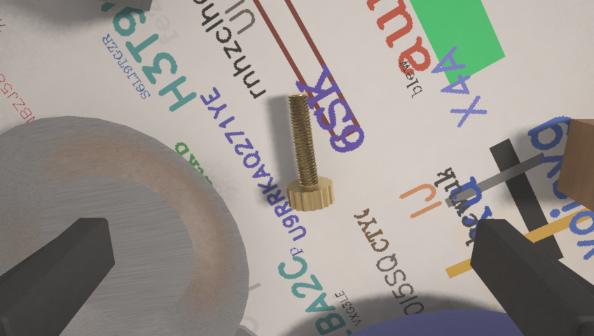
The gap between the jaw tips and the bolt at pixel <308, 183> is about 3.8 inches.
